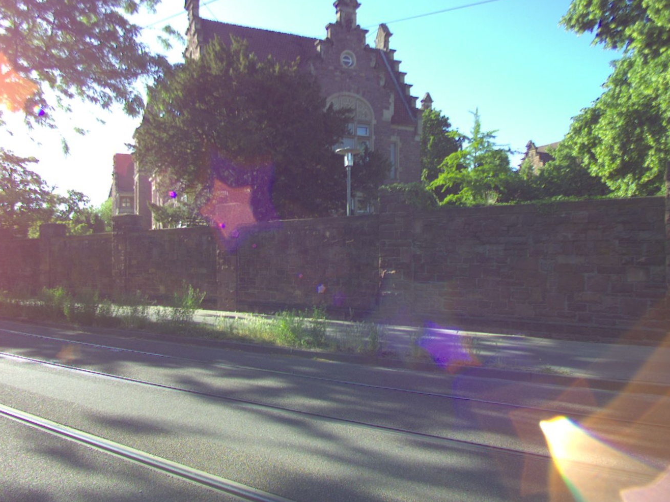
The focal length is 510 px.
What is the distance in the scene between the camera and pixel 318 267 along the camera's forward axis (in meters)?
11.8

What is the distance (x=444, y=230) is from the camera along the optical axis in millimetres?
10219

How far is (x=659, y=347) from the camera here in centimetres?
830

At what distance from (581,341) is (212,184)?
49.1ft

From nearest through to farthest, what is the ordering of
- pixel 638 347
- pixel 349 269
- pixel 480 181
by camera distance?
pixel 638 347
pixel 349 269
pixel 480 181

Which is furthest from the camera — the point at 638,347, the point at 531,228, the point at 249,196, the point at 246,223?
the point at 249,196

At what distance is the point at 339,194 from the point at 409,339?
43.9 feet

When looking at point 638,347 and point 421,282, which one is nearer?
point 638,347

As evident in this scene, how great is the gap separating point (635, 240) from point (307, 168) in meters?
13.9

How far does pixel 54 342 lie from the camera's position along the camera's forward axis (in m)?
11.4

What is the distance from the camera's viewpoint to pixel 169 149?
685 inches

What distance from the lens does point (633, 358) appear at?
7.57 metres

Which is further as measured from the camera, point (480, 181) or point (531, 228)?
point (480, 181)

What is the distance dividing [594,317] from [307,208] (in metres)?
12.5

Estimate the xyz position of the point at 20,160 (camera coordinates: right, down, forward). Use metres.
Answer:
(-27.43, -7.69, 41.30)

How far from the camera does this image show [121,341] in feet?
31.5

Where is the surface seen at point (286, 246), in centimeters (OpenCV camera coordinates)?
(-118, -10, 1223)

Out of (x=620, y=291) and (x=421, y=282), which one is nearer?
(x=620, y=291)

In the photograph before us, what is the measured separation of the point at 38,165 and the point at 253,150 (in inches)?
1375

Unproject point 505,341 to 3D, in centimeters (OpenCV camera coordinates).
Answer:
(278, 145, 883)

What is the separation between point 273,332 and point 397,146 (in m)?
31.2

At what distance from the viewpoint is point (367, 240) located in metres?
11.1

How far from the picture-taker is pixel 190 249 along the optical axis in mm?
14012
